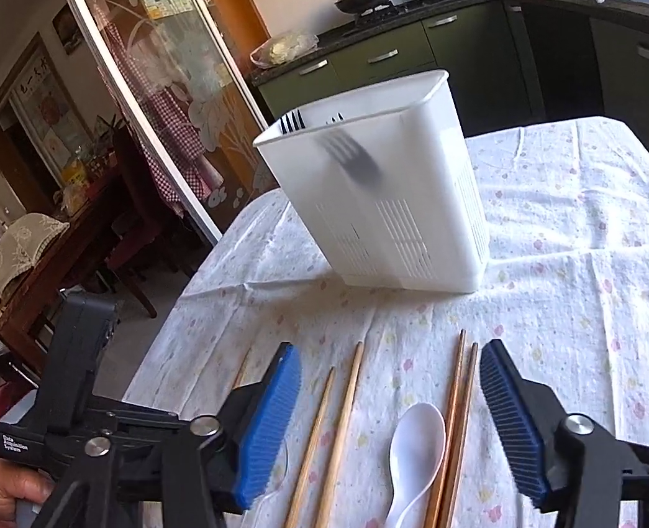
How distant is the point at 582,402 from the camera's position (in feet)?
0.57

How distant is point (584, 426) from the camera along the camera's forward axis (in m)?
0.07

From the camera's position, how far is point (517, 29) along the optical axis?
128.5 cm

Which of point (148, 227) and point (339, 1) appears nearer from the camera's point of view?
point (339, 1)

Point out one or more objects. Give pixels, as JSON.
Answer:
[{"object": "glass sliding door", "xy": [141, 53]}]

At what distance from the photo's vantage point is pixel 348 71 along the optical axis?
1.69 m

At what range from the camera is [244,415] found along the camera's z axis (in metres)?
0.09

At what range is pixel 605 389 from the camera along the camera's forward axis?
17.1 centimetres

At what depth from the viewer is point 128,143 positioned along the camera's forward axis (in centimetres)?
154.4

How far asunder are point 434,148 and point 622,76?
0.83 metres

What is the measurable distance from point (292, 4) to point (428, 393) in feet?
7.85

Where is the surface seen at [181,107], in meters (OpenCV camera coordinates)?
(-0.560, -0.580, 1.299)

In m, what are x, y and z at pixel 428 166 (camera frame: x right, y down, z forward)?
(0.060, -0.057, 0.213)

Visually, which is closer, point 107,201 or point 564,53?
point 564,53

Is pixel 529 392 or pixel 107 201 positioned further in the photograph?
pixel 107 201

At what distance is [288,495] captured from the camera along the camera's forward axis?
226 mm

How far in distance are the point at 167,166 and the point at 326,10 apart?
1.52m

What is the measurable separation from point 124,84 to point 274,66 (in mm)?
969
